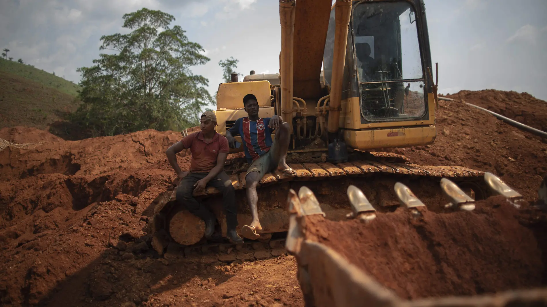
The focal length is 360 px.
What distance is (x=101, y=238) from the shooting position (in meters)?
4.98

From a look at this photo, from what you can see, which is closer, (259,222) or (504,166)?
(259,222)

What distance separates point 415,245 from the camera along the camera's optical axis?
2.05 meters

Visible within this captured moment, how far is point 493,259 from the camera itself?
2.00m

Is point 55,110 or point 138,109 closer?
point 138,109

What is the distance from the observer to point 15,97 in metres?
20.5

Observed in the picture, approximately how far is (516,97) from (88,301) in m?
13.2

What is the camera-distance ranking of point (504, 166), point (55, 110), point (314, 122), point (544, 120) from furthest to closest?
1. point (55, 110)
2. point (544, 120)
3. point (504, 166)
4. point (314, 122)

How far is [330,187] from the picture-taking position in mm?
4719

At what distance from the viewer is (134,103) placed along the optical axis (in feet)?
53.1

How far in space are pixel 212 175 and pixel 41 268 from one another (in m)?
2.18

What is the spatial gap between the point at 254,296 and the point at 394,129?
2.76 m

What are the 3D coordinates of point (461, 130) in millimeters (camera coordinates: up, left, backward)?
(629, -5158, -9852)

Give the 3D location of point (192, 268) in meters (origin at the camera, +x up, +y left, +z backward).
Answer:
(-1.42, 1.00, -4.43)

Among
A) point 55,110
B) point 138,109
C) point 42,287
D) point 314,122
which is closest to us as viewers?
point 42,287

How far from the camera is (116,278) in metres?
4.11

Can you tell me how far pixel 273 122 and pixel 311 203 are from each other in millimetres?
2360

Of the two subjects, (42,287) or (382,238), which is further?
(42,287)

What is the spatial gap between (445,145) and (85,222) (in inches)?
325

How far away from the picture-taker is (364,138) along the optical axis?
15.4ft

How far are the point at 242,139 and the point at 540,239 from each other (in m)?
3.51

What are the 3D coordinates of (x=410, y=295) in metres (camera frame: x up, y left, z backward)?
(-0.71, -0.69, -1.80)

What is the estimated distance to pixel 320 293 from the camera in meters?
1.69
